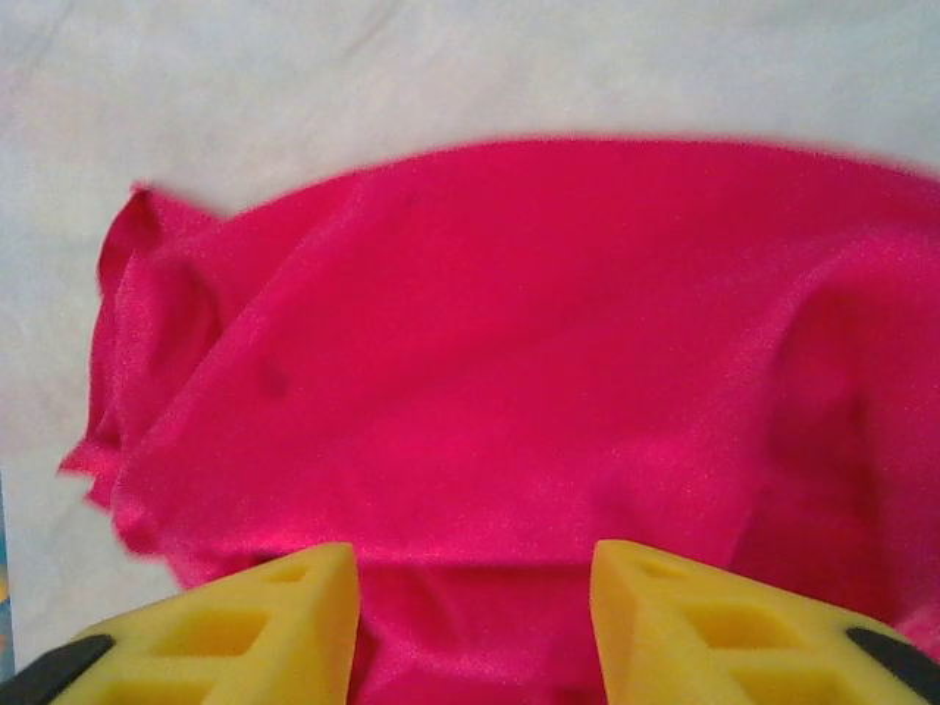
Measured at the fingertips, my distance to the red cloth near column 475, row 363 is 0.149 m.
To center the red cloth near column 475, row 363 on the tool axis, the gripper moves 0.003 m to the right and 0.036 m down.
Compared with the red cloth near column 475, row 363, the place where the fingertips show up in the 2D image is lower.
